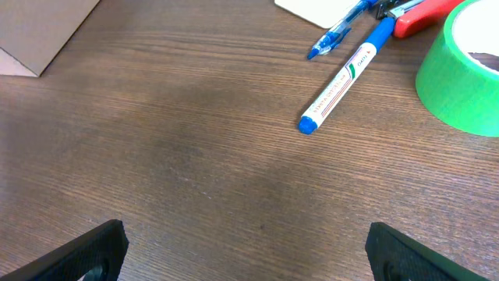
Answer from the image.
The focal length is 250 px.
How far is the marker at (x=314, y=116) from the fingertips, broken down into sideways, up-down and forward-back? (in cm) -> For the jaws to reach the marker at (x=314, y=116), they need to travel 5.1 cm right, 0.6 cm up and 11.4 cm forward.
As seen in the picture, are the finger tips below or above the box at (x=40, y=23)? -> In the picture, the finger tips are below the box at (x=40, y=23).
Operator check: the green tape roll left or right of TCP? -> With the gripper as reference, the green tape roll sits to the right.
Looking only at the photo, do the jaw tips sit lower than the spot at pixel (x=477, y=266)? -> No.
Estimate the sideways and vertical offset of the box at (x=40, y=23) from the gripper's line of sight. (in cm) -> In the plane perpendicular to the gripper's axis, the tool must move to align with the box at (x=40, y=23) by 25.3 cm left and 7.4 cm up.
